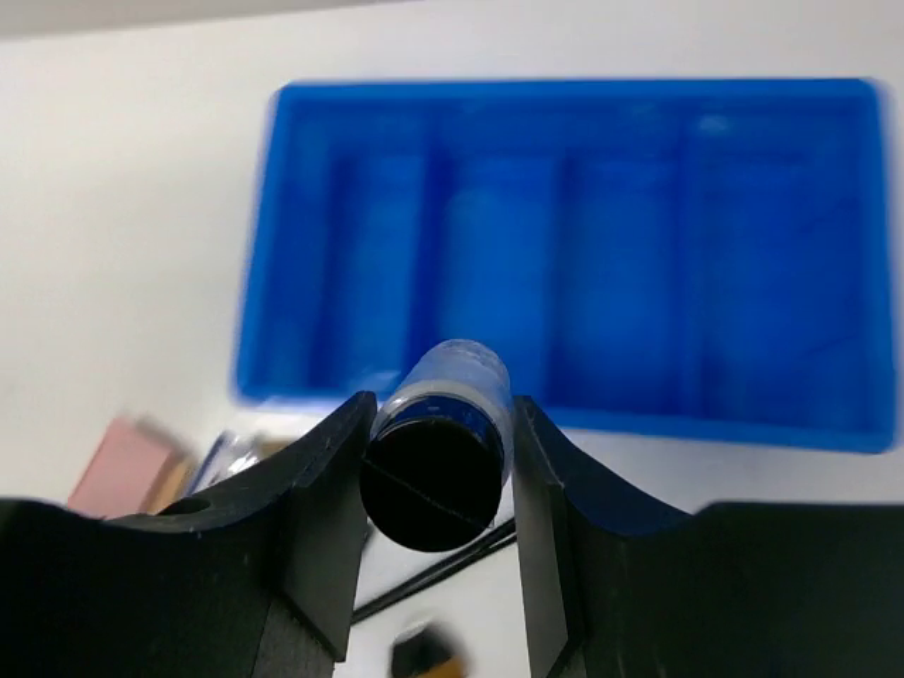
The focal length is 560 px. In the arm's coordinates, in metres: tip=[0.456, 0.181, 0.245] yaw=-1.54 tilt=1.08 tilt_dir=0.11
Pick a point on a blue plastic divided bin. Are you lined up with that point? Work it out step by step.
Blue plastic divided bin: at (664, 247)
Where the gripper would land if lowered vertically: (442, 406)
Error right in the picture ≈ 0.107 m
Error up in the picture ≈ 0.121 m
Picture right, in the arm's axes = (cos(yaw), sin(yaw)) = (cos(-1.54), sin(-1.54)) = (0.031, -1.000)
Picture up, in the arm's axes = (-sin(yaw), cos(yaw)) = (1.000, 0.031)
Move = error right × picture right + error up × picture up = 0.107 × (0.031, -1.000) + 0.121 × (1.000, 0.031) = (0.124, -0.103) m
New position = tip + move = (0.456, 0.181) + (0.124, -0.103) = (0.580, 0.078) m
Length of the move = √(0.124² + (-0.103)²) = 0.161 m
Lined up (within 0.02 m)? 0.161 ≥ 0.02, so no
